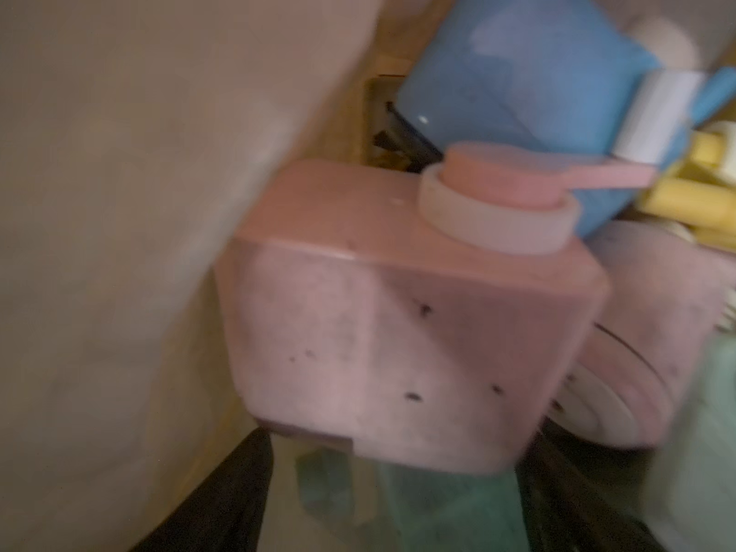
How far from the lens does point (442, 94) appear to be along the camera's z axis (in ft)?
0.27

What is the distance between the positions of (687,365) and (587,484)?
2.19 inches

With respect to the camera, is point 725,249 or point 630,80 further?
point 725,249

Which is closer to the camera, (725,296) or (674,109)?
(674,109)

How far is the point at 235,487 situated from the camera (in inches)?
3.05

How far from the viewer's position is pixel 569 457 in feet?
0.31

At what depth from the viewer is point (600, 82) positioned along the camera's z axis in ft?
0.24

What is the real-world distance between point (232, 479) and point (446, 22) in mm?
119

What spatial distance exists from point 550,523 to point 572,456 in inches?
1.06

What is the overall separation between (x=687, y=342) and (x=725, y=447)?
1.08 inches

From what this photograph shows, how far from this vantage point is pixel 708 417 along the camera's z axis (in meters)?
0.09

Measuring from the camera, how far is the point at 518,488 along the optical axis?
0.09m

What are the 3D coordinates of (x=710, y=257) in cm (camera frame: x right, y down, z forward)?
(11.7, -0.6, 9.7)

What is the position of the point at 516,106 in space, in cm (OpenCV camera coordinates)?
(3.9, -4.1, 7.6)

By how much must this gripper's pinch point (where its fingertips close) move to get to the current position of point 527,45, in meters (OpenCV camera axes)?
(0.032, -0.103, -0.022)

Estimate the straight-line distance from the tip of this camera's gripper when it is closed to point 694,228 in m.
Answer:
0.12

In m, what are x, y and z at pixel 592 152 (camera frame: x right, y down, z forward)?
(0.060, -0.030, 0.077)

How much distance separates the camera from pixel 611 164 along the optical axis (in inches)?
2.86

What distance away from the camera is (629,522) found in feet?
0.19

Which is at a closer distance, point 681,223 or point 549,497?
point 549,497

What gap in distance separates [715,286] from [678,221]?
0.076 ft

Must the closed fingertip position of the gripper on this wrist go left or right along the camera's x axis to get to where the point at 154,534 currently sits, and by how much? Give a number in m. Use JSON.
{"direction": "left", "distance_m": 0.048}

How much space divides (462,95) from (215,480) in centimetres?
10.7

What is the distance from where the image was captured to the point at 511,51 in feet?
0.24
